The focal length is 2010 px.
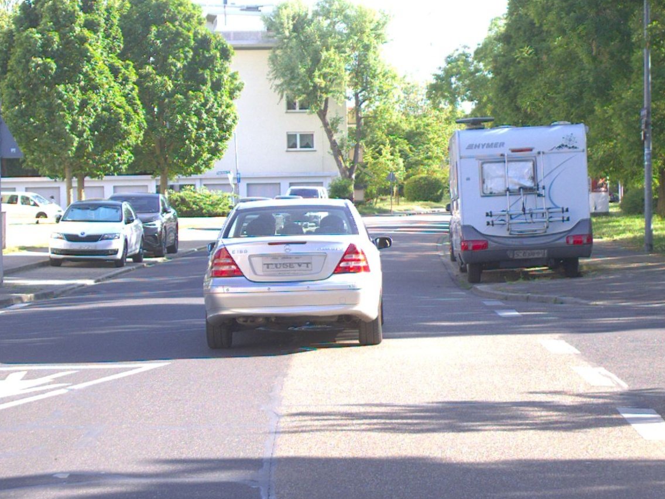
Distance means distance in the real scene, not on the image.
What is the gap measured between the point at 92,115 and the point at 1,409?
58.3 metres

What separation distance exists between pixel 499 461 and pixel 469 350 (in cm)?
715

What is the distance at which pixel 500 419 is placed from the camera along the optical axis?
13.5 m

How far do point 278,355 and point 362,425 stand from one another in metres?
5.76

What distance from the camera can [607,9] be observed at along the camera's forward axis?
35060mm

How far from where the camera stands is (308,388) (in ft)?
51.3

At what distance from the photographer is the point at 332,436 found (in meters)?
12.6

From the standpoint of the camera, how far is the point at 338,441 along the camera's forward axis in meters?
12.4

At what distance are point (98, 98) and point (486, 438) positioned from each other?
199 feet

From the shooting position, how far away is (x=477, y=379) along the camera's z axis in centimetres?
1610

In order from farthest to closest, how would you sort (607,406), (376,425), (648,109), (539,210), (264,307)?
(648,109) > (539,210) > (264,307) > (607,406) > (376,425)

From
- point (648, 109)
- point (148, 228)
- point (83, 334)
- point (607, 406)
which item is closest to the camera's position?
point (607, 406)

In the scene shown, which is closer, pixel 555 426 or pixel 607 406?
pixel 555 426

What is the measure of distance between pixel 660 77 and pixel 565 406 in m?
29.7

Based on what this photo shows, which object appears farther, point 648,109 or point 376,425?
point 648,109

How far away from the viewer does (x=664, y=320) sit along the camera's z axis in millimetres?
22543

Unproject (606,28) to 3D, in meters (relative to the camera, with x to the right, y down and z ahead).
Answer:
(4.79, -3.82, 34.98)

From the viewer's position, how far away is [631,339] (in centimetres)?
1976

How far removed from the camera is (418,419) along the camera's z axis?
44.3ft

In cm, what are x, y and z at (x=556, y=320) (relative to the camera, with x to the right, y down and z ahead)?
(258, 81, 2308)

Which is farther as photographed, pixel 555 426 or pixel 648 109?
pixel 648 109

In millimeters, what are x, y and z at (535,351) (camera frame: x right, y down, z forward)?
(1900, 943, 18724)

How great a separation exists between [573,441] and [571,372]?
3960 millimetres
